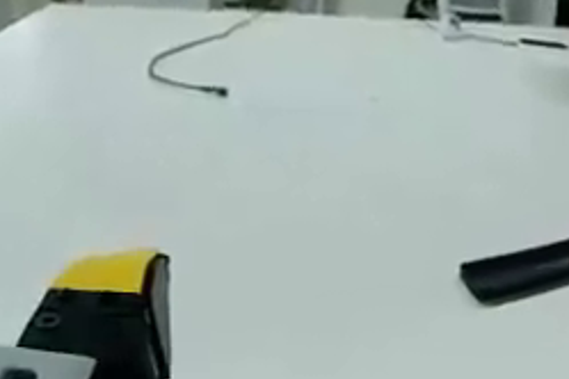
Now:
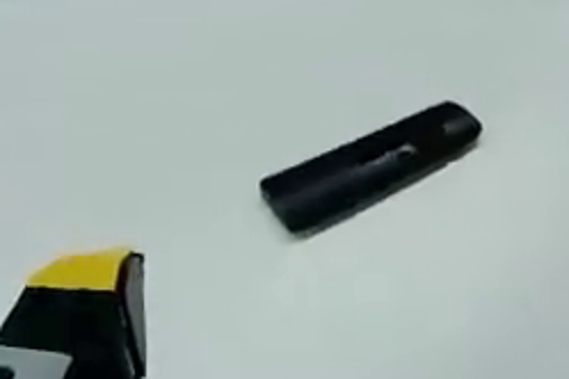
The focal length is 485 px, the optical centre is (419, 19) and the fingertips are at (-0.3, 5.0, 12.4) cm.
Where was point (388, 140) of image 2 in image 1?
[564, 249]
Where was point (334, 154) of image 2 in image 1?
[521, 254]
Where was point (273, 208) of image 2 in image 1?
[468, 286]
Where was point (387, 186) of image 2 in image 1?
[557, 281]
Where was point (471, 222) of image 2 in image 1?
out of view
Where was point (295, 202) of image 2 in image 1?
[487, 283]
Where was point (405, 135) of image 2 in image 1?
out of view
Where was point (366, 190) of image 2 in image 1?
[541, 282]
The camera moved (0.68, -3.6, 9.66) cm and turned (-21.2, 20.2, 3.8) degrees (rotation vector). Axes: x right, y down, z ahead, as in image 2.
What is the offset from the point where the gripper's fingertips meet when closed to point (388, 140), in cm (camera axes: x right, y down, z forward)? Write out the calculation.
In image 1: (564, 249)
Lens distortion: too large to triangulate
Depth by eye ≈ 29.3 cm
Right of the camera ≈ -1.9 cm
Down from the camera ≈ 7.5 cm
From the fingertips = (right, down, depth) − fingertips = (-1.9, 7.5, 29.3) − (-0.3, 5.0, 12.4) = (-1.6, 2.5, 16.9) cm
Between the fingers? no
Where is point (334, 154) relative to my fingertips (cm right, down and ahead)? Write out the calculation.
In image 1: (521, 254)
Lens distortion: too large to triangulate
Depth by eye ≈ 27.6 cm
Right of the camera ≈ -5.0 cm
Down from the camera ≈ 8.0 cm
From the fingertips = (right, down, depth) − fingertips = (-5.0, 8.0, 27.6) − (-0.3, 5.0, 12.4) = (-4.7, 3.0, 15.2) cm
Between the fingers? no
